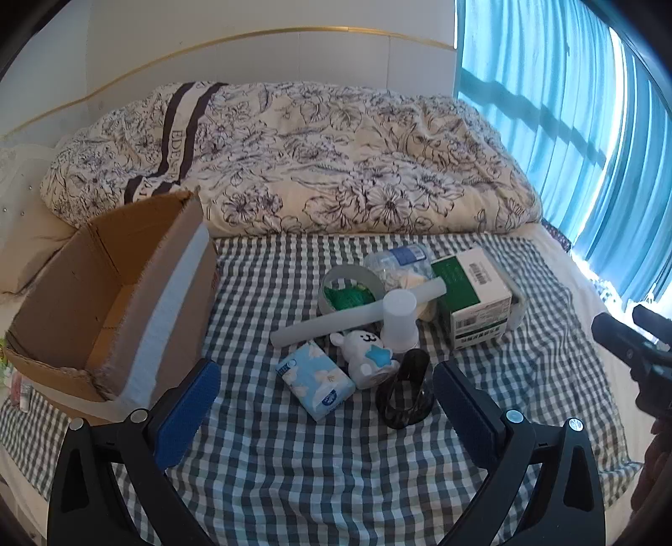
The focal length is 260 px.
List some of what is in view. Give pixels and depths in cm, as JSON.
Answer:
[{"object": "open cardboard box", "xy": [109, 303], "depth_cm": 33.2}, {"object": "blue tissue pack", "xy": [314, 381], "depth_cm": 24.2}, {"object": "green-and-white carton", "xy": [474, 298], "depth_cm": 24.7}, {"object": "long white tube", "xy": [357, 312], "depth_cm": 27.6}, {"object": "tape roll", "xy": [350, 289], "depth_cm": 34.1}, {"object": "floral duvet", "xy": [293, 159], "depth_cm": 53.7}]

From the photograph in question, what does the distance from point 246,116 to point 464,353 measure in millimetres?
767

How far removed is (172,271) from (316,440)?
8.35 inches

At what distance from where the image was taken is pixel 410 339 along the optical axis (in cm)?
25.4

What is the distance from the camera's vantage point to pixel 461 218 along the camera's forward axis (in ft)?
1.452

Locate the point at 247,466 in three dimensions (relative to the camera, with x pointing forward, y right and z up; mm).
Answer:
(196, -75, -170)

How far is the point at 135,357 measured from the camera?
0.467 feet

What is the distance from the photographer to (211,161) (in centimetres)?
57.4

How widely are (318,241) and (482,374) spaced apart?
0.337 meters

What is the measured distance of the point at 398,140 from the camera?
0.551 m

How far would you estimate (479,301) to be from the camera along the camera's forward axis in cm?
24.2

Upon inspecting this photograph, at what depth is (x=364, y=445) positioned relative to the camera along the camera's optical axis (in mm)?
213

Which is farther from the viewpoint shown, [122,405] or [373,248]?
[373,248]

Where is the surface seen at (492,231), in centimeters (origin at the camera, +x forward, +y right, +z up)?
(45.4, 35.0, 11.9)

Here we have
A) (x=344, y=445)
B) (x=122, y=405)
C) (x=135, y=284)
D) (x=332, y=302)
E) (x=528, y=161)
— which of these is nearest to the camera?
(x=122, y=405)

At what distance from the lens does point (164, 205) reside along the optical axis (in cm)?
29.7

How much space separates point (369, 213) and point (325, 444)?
0.375 meters

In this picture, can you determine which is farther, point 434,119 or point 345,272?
point 434,119
